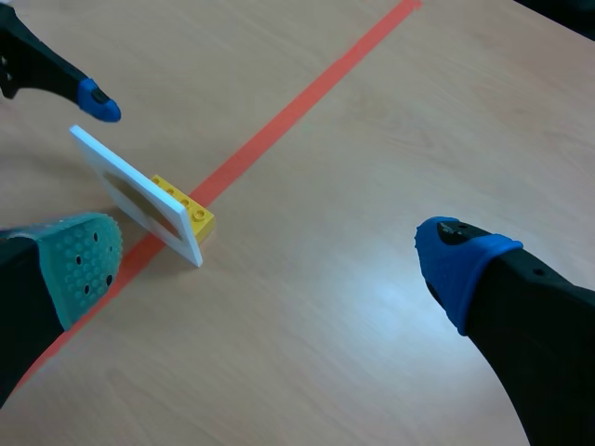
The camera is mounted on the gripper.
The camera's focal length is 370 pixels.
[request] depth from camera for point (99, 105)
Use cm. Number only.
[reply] 24.9
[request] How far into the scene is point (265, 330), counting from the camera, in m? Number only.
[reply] 0.282
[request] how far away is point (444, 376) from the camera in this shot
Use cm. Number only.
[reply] 28.0
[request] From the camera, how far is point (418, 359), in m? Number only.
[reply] 0.283
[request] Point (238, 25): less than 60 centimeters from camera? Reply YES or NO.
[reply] YES.
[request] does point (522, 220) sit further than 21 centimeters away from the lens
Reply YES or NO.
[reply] YES.
